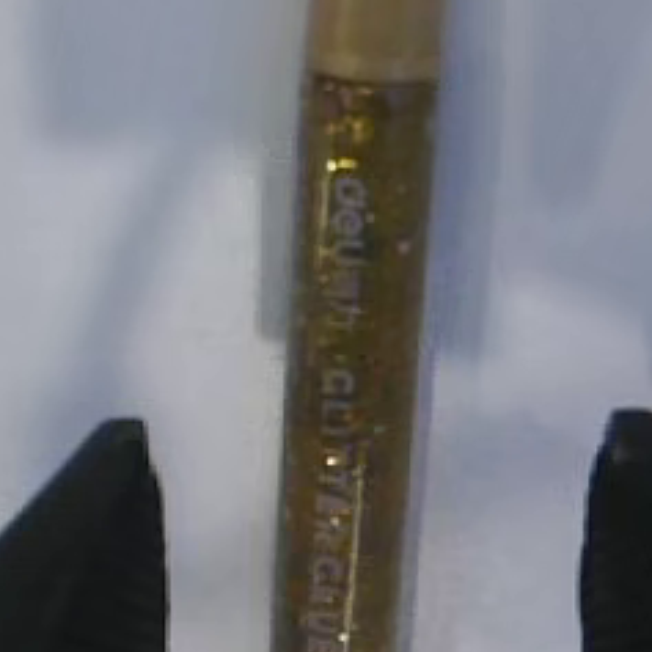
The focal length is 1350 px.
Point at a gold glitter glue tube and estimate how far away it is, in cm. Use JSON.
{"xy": [361, 392], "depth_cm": 13.7}
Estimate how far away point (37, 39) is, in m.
0.15
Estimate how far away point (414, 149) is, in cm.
13.3
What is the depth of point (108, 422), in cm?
16.0
